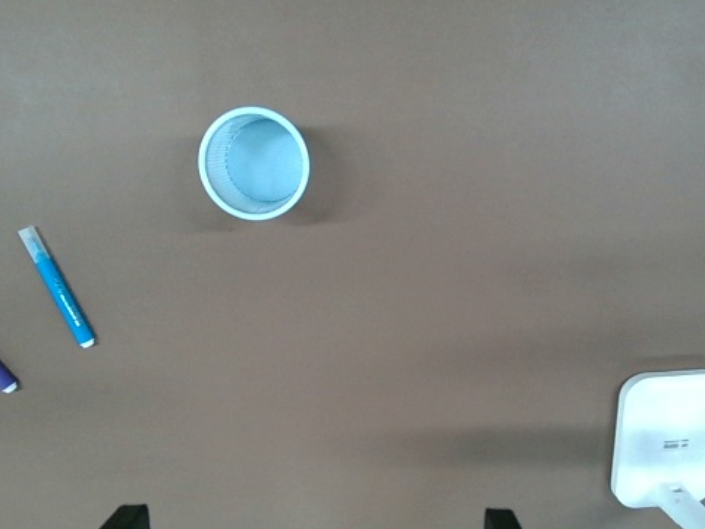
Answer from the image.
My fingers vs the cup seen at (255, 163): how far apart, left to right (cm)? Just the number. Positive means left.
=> +9
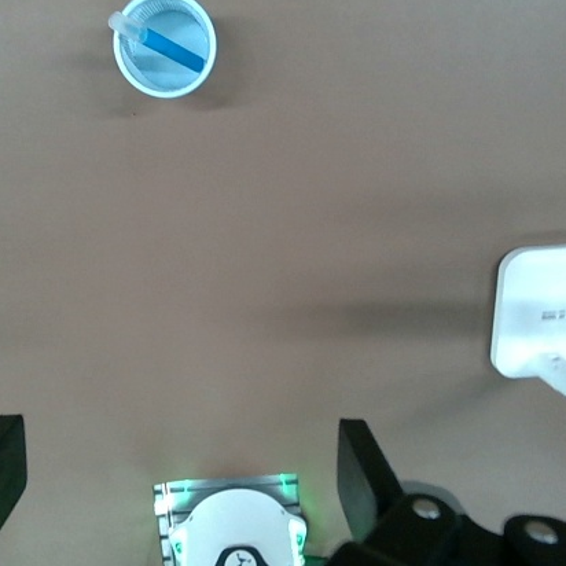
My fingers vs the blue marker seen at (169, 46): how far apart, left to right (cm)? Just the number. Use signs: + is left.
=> +3
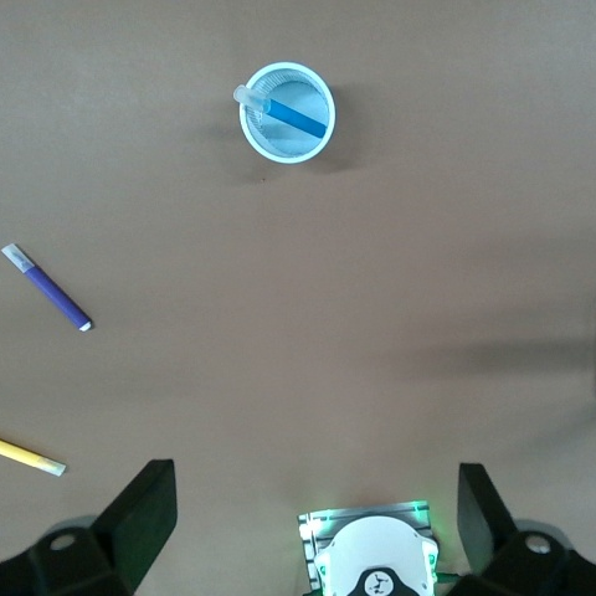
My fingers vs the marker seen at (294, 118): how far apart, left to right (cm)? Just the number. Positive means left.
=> +5
